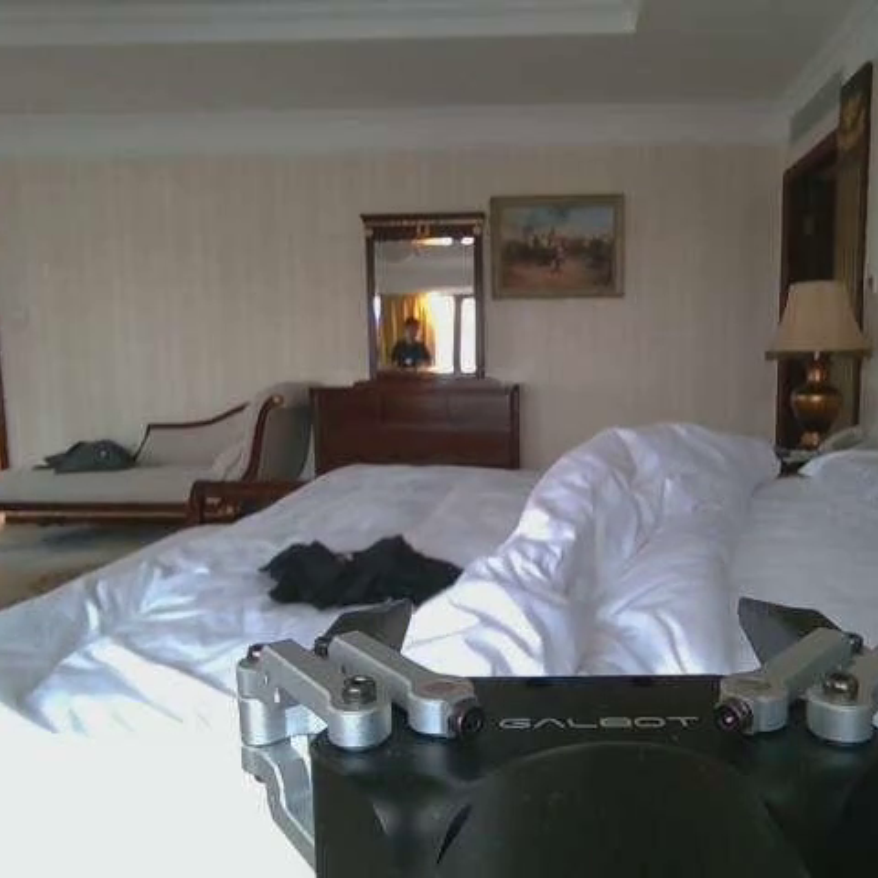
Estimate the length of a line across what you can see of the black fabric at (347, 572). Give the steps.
Real size ≈ 30.3 cm
Opposite edges: (271, 577), (454, 566)
Apparent size = √((454 - 271)² + (577 - 566)²) = 183 px
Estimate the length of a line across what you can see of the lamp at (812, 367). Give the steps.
Real size ≈ 56.9 cm
Opposite edges: (796, 414), (842, 283)
Apparent size = √((842 - 796)² + (414 - 283)²) = 139 px
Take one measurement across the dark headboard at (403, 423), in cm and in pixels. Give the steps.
Real size ≈ 111.6 cm
Opposite edges: (315, 426), (518, 420)
Apparent size = √((518 - 315)² + (426 - 420)²) = 203 px
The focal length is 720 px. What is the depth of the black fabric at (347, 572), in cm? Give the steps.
Distance = focal length · real size / apparent size = 720 · 30.3 / 183 = 119.2 cm
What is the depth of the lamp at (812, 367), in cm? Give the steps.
Distance = focal length · real size / apparent size = 720 · 56.9 / 139 = 294.7 cm
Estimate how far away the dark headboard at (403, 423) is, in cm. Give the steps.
Distance = focal length · real size / apparent size = 720 · 111.6 / 203 = 395.8 cm
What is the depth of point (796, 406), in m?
3.08
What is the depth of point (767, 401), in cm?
432.6
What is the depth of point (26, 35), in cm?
324.4
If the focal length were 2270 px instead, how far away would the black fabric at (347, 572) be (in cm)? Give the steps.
Distance = focal length · real size / apparent size = 2270 · 30.3 / 183 = 375.9 cm
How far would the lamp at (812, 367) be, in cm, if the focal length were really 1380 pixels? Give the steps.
Distance = focal length · real size / apparent size = 1380 · 56.9 / 139 = 564.9 cm
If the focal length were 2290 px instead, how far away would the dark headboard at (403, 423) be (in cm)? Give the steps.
Distance = focal length · real size / apparent size = 2290 · 111.6 / 203 = 1258.9 cm
